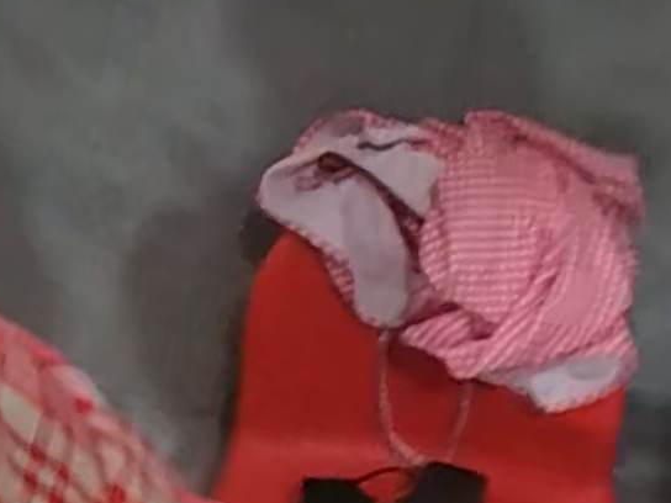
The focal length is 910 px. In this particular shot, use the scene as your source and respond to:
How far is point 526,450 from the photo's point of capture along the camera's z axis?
78.8 cm

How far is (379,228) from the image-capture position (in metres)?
0.744

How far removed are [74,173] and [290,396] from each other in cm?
28.9

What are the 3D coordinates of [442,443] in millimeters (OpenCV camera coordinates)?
(94, 170, 812)

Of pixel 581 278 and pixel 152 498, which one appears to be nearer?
pixel 152 498

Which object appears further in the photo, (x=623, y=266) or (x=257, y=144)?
(x=257, y=144)

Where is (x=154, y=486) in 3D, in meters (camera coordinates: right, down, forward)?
(-0.055, 0.072, 0.278)

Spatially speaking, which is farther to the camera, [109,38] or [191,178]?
[191,178]

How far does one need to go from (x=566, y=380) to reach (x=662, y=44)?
0.267 meters

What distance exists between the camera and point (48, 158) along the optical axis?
84.5 cm

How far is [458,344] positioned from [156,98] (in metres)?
0.327

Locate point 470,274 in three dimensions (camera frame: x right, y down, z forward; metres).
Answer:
(0.104, 0.017, 0.703)

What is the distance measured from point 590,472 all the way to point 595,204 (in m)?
0.227

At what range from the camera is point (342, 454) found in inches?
32.61

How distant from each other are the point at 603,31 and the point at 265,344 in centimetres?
37.7

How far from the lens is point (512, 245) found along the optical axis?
27.97 inches

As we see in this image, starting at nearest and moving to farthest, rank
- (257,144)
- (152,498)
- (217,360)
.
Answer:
(152,498) → (257,144) → (217,360)

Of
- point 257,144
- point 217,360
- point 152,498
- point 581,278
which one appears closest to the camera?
point 152,498

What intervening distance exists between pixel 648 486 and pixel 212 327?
524 mm

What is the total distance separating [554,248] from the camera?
0.706 m

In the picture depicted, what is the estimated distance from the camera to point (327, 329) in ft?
2.538

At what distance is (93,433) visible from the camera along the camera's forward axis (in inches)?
10.81

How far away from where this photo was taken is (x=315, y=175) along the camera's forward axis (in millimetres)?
754
